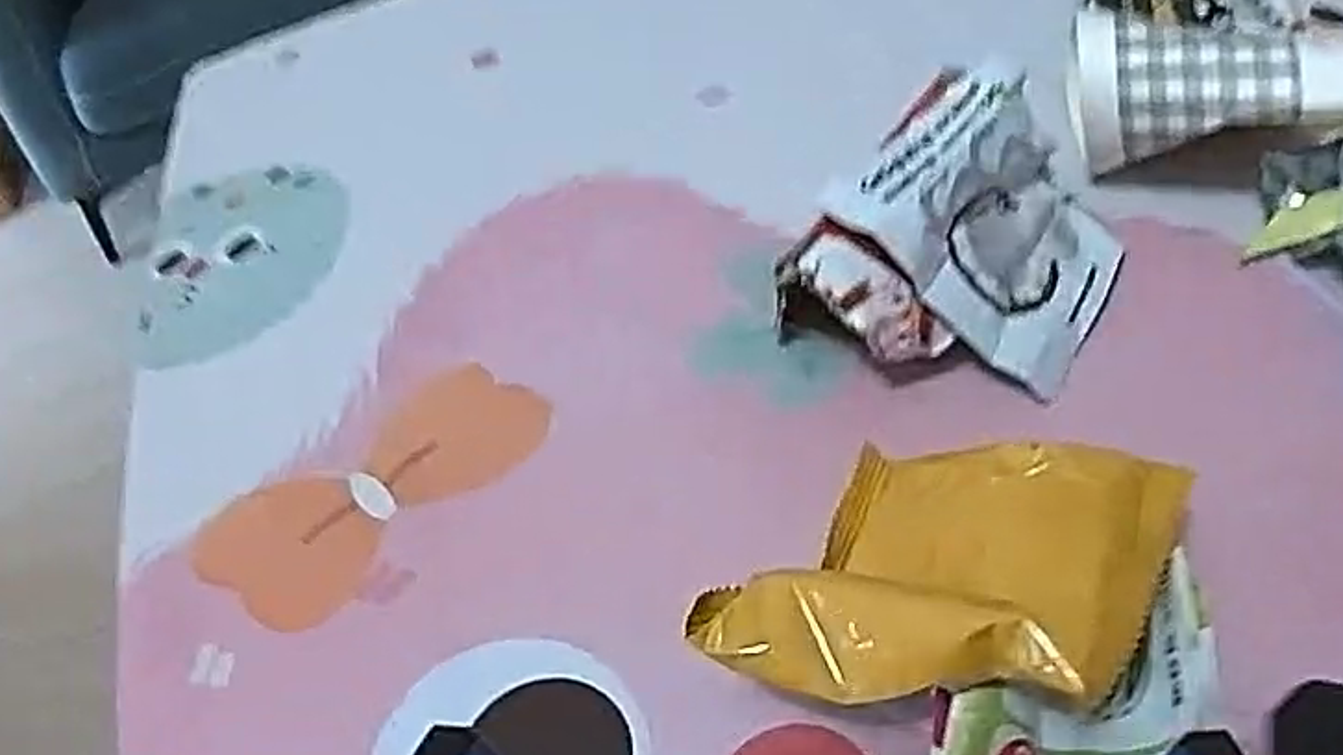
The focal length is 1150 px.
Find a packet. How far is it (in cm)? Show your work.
Location: (1014, 561)
Edges: (759, 573), (1162, 573)
Size in pixels = 1162 - 759 = 403 px
True size: about 9.2 cm
Depth = focal length * true size / size in pixels = 1150 * 9.2 / 403 = 26.3 cm
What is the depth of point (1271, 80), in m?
0.351
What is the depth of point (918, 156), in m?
0.340
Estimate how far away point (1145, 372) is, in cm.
35.1
